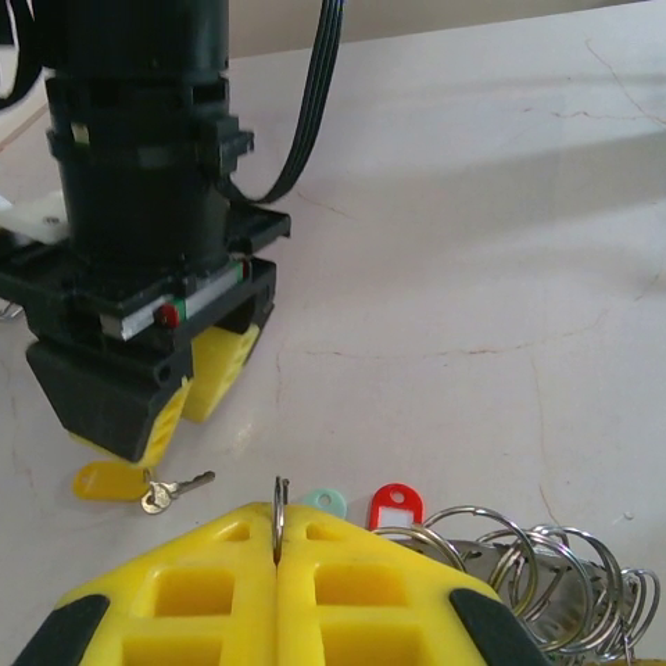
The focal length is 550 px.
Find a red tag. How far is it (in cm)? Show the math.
Position in the image: (396, 507)
Opposite edges: (371, 506), (422, 506)
Size in the image = 422 - 371 = 51 px
True size ≈ 2.2 cm
Distance from the camera = focal length × true size / size in the image = 550 × 2.2 / 51 = 23.7 cm
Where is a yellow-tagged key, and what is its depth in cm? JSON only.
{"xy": [106, 479], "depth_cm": 28.7}
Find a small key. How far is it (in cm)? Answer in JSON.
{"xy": [157, 500], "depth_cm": 27.3}
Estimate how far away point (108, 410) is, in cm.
18.7
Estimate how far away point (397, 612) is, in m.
0.062
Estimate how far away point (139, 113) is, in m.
0.149
